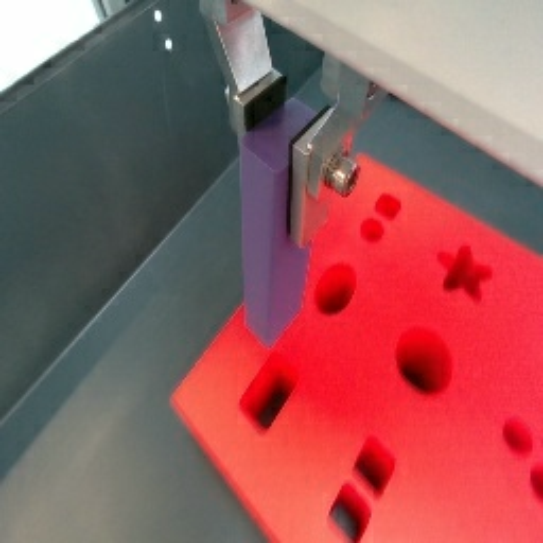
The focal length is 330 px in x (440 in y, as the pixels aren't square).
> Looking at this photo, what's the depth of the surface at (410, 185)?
0.281 m or so.
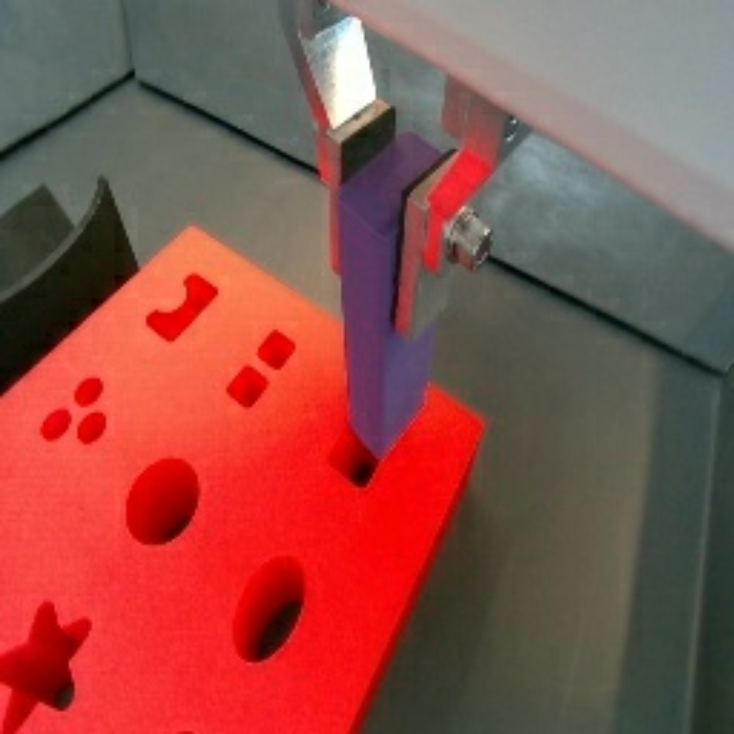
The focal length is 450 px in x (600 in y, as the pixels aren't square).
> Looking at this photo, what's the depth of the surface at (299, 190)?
0.420 m or so.
